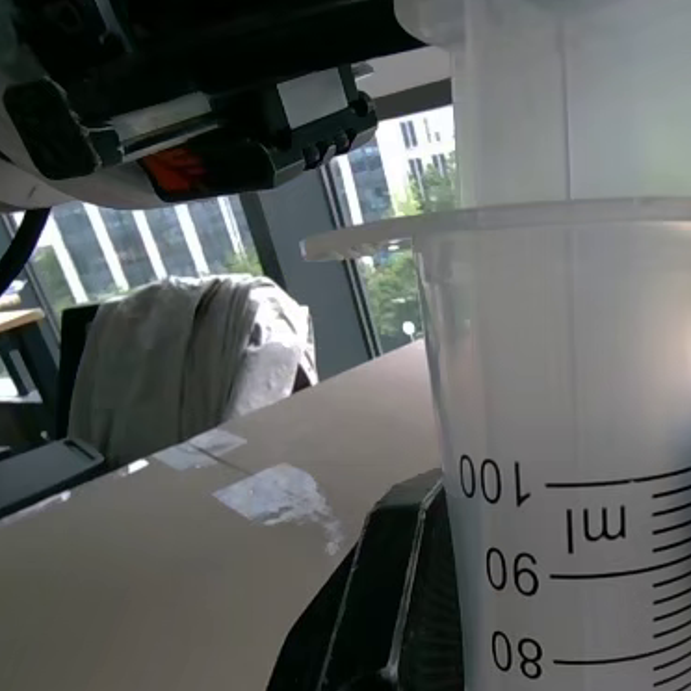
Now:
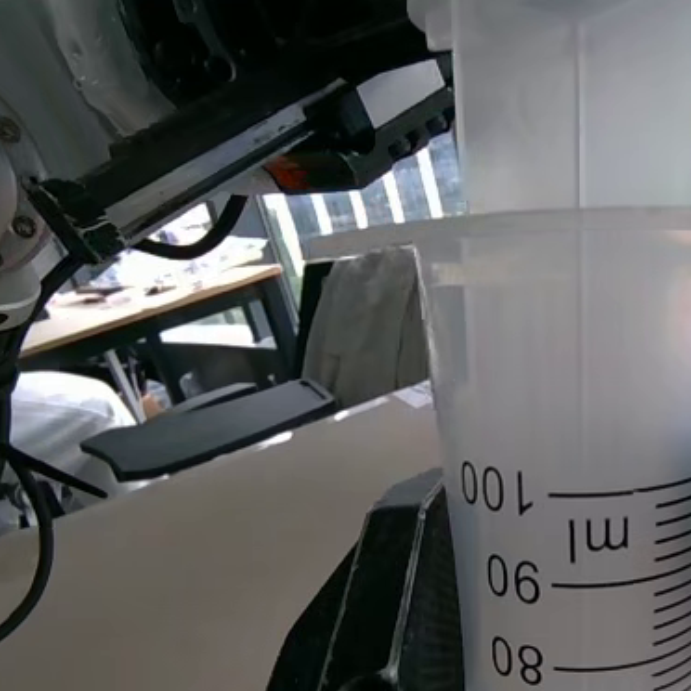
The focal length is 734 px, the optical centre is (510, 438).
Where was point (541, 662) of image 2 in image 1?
moved
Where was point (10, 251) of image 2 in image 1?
out of view
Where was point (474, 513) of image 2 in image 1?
moved
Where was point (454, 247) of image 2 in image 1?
moved
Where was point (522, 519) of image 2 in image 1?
moved
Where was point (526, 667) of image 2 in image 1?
moved
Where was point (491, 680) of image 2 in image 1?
moved
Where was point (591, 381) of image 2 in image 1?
moved
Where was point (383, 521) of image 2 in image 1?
on the gripper
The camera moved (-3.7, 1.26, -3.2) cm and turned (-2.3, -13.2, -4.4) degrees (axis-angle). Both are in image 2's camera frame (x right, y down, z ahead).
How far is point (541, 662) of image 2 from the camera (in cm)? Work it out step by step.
Match in image 1: it moved, so can't triangulate
Depth ≈ 8.4 cm
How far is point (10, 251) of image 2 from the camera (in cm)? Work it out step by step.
Match in image 1: out of view, so can't triangulate
Depth ≈ 18.8 cm
